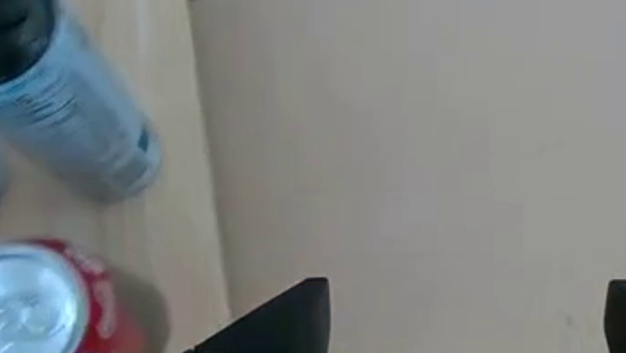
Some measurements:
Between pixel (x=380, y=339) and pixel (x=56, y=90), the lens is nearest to pixel (x=56, y=90).
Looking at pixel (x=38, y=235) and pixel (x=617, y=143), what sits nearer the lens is pixel (x=38, y=235).
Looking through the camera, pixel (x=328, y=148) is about 41.8 cm away.
